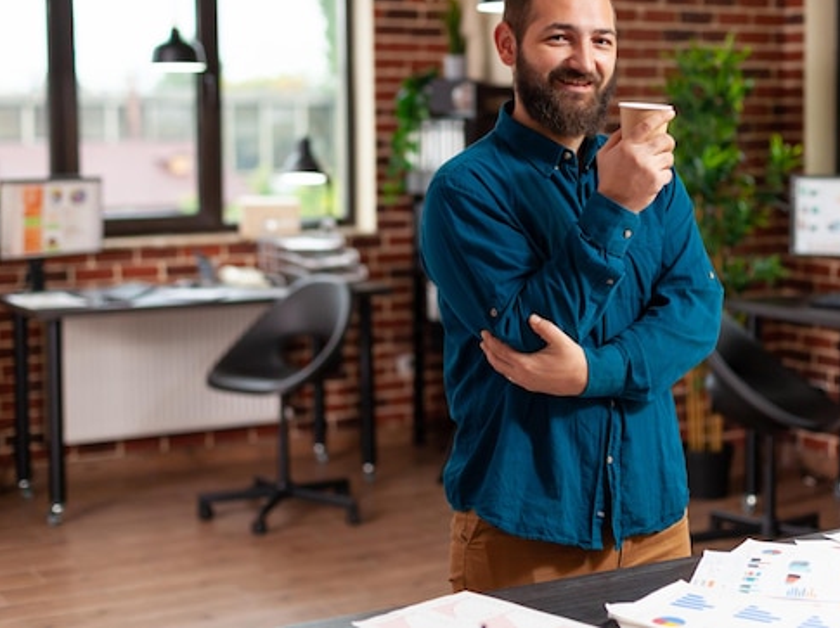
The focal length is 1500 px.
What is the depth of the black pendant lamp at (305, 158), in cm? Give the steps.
Edges: (277, 178), (329, 178)
True span ≈ 22.7 cm
Span in the image = 329 - 277 = 52 px
Distance = focal length × true span / span in the image = 1500 × 22.7 / 52 = 654.8 cm
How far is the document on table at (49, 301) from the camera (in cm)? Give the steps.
Edges: (4, 302), (85, 298)
True span ≈ 31.6 cm
Span in the image = √((85 - 4)² + (302 - 298)²) = 81 px
Distance = focal length × true span / span in the image = 1500 × 31.6 / 81 = 585.2 cm
